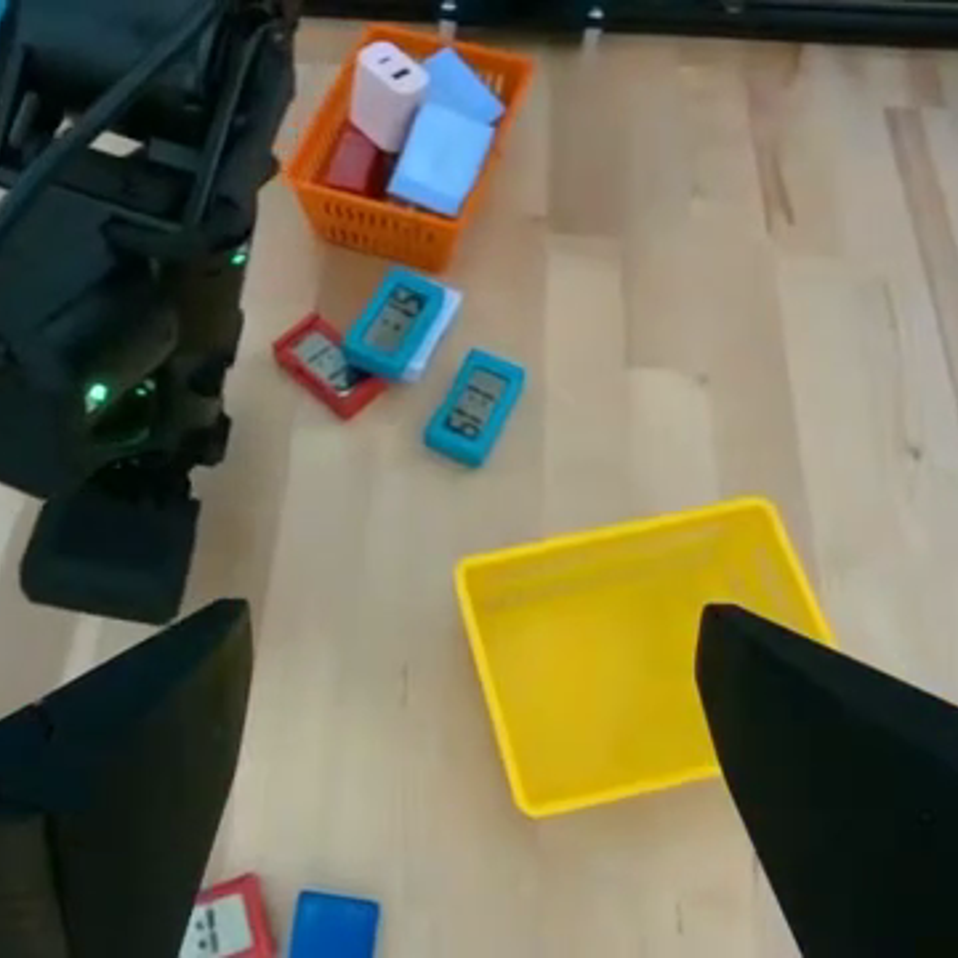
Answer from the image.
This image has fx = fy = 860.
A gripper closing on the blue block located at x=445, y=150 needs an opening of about 44 mm.
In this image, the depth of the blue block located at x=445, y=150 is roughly 487 mm.
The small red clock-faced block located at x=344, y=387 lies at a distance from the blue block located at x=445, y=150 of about 147 mm.
